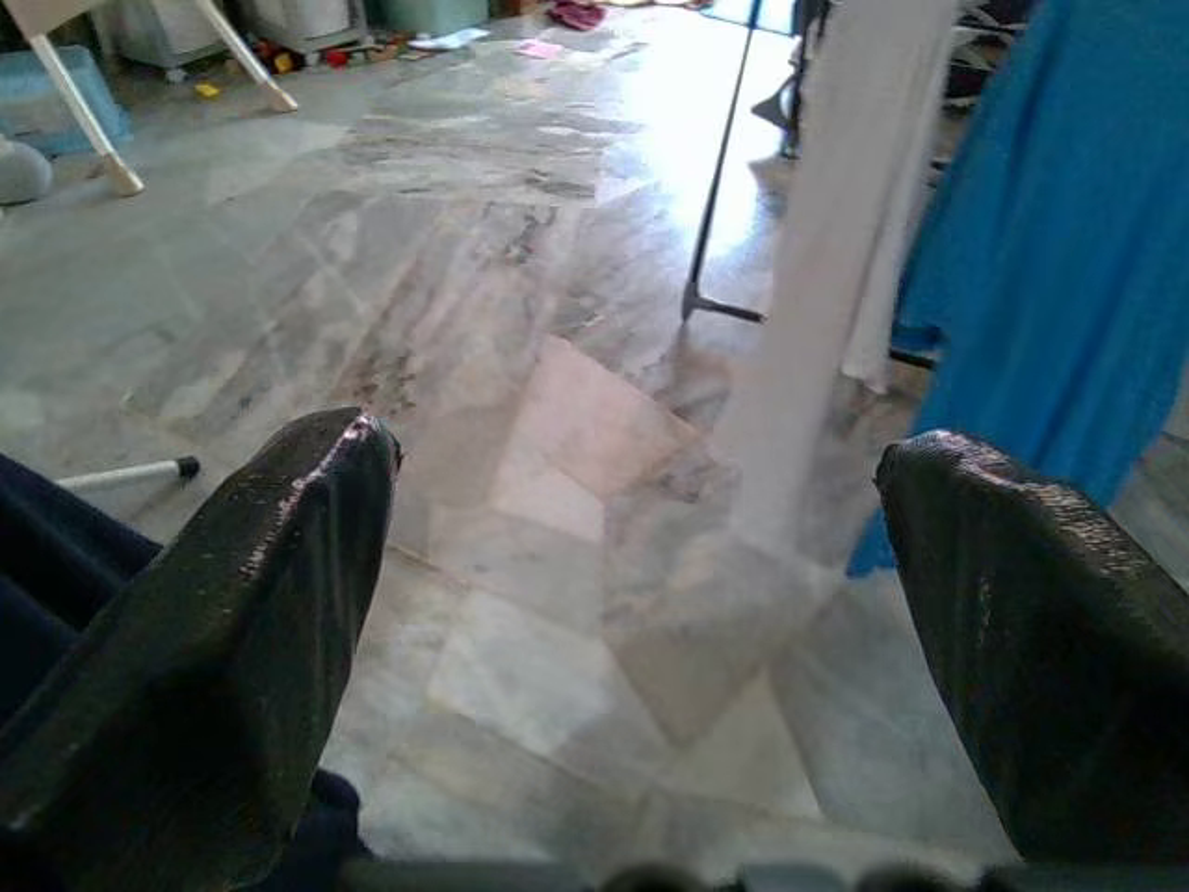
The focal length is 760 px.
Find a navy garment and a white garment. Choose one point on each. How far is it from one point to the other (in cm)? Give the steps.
Navy garment: at (1046, 277), depth ~ 60.2 cm
White garment: at (857, 196), depth ~ 61.8 cm
Difference in the image plane ~ 16.1 cm
Depth difference = 61.8 - 60.2 = 1.6 cm
Straight-line distance = sqrt(difference in the image plane**2 + depth difference**2) = sqrt(16.1**2 + 1.6**2) = 16.2 cm
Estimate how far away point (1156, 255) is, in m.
0.623
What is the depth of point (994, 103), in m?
0.512
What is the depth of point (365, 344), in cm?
127.8
